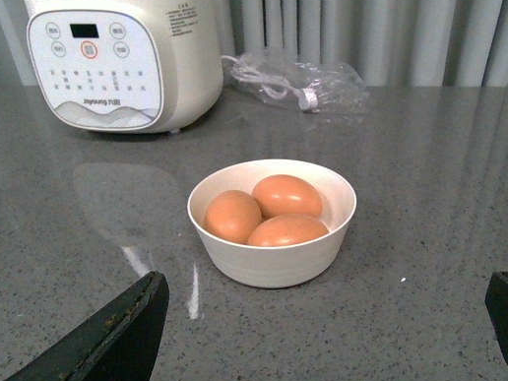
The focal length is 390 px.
round white bowl (x, y): x=273, y=258
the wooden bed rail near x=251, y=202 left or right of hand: Not in frame.
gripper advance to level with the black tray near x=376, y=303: Not in view.
